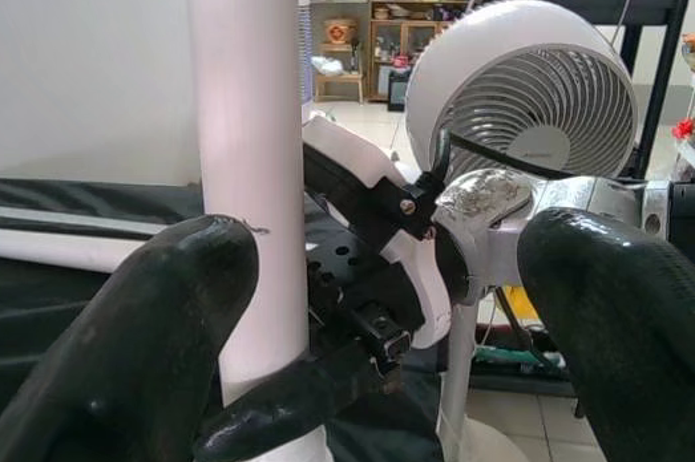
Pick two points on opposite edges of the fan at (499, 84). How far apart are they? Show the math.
Physical size ≈ 19.7 cm
Edge pixels: (411, 81), (632, 90)
Apparent size = √((632 − 411)² + (90 − 81)²) = 221 px
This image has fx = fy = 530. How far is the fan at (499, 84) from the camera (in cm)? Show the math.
Depth = focal length × physical size / apparent size = 530 × 19.7 / 221 = 47.2 cm
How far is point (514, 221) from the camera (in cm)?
25.2
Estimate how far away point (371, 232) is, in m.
0.215
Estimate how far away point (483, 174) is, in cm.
27.1
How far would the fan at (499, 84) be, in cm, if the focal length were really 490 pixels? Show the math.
Depth = focal length × physical size / apparent size = 490 × 19.7 / 221 = 43.7 cm
